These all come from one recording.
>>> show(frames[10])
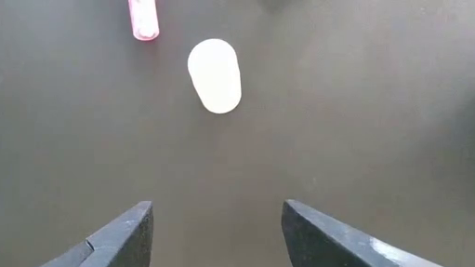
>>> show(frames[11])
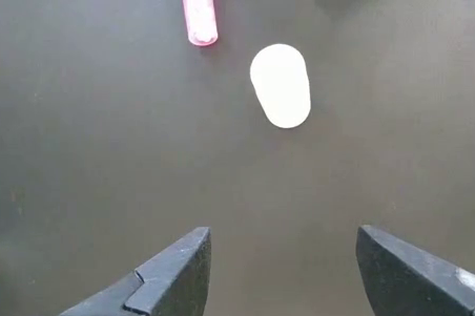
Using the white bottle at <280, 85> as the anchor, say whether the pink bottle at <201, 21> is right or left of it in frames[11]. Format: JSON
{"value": "left"}
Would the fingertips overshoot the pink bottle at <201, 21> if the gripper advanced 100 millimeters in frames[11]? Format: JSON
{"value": false}
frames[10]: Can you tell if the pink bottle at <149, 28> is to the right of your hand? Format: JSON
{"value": false}
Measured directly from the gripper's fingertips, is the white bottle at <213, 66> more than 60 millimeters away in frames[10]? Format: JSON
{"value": true}
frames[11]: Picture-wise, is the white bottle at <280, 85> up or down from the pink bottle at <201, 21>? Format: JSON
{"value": "down"}
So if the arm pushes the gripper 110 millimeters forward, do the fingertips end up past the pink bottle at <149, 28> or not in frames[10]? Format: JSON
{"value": false}
